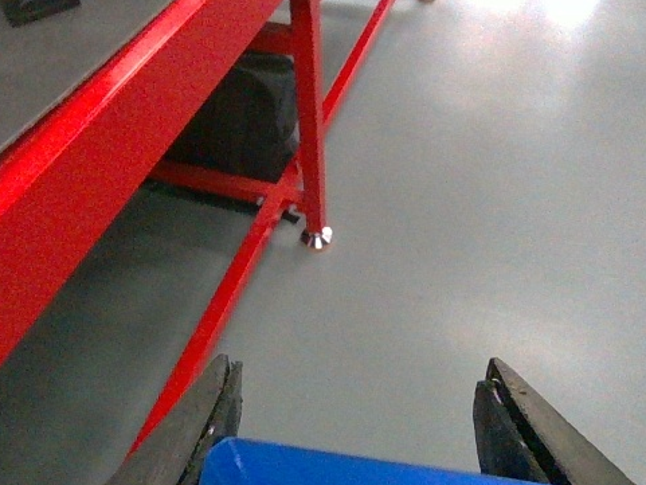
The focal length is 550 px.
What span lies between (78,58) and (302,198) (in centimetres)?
82.4

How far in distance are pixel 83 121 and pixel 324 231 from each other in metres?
0.963

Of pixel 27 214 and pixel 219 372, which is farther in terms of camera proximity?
pixel 27 214

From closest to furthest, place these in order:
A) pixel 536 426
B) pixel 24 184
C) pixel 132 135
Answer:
1. pixel 536 426
2. pixel 24 184
3. pixel 132 135

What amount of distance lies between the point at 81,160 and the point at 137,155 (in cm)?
7.8

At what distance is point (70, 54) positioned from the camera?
18.69 inches

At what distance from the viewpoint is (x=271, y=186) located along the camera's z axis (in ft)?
4.254

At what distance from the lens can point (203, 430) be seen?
0.080m

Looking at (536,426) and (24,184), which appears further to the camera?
(24,184)

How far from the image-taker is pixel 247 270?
114.9 centimetres

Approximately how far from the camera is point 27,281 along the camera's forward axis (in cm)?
39.5

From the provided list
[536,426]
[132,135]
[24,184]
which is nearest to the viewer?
[536,426]

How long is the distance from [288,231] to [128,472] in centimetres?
133.5

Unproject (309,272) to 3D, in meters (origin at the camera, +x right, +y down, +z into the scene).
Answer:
(-0.035, 0.072, 1.321)

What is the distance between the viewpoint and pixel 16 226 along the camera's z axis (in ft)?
1.228

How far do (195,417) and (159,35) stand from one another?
0.500 m

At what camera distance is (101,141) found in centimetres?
44.4

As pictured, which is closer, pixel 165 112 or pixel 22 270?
pixel 22 270

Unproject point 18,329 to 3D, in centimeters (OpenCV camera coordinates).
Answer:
(-22.6, 6.5, 39.5)

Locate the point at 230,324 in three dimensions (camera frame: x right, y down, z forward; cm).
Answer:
(-21.2, 18.6, 122.6)

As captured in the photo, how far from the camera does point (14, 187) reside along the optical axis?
1.229 feet

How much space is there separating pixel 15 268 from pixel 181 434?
0.362m

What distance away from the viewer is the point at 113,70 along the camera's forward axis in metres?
0.469
